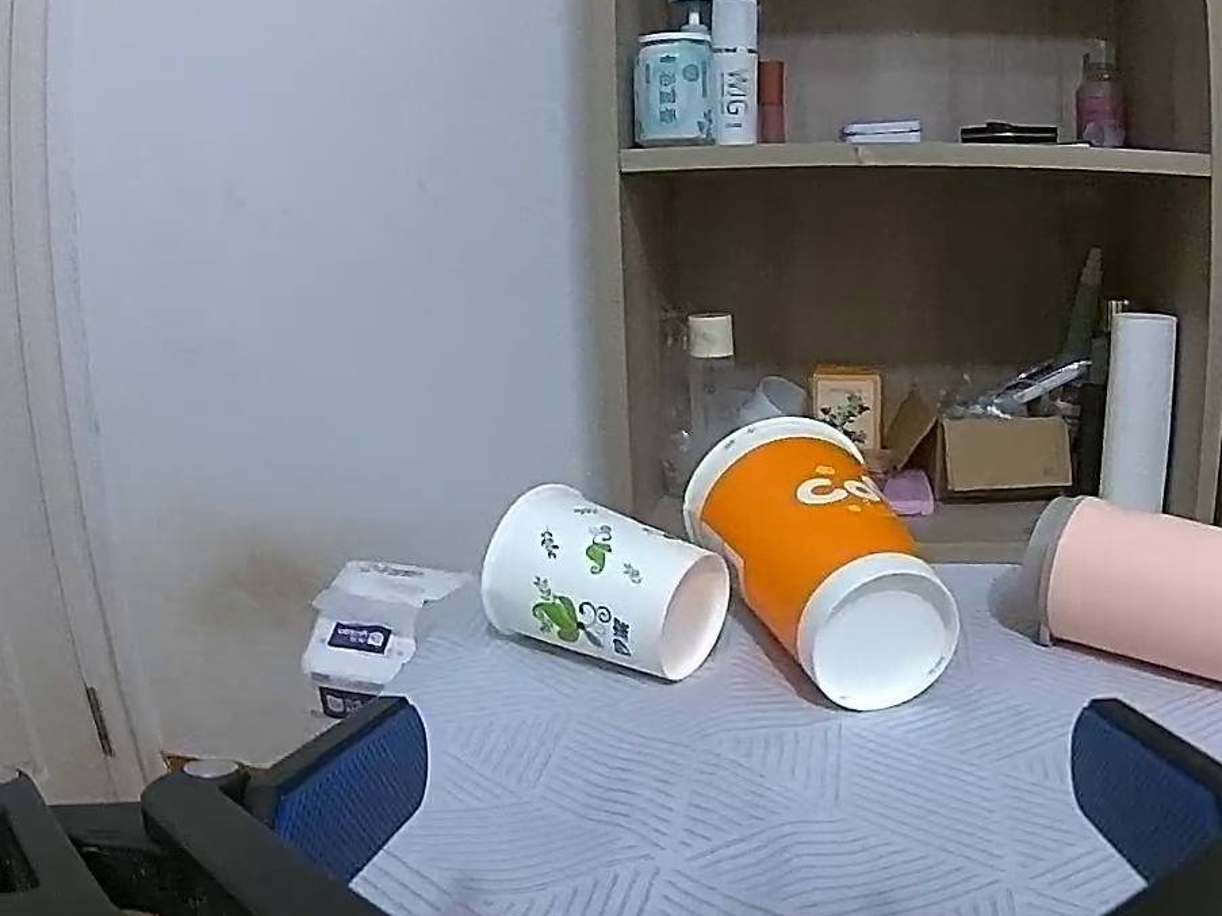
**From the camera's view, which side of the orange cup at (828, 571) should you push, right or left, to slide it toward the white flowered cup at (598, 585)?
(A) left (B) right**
B

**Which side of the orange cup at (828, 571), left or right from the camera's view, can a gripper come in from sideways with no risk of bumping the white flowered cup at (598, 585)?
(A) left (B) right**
B

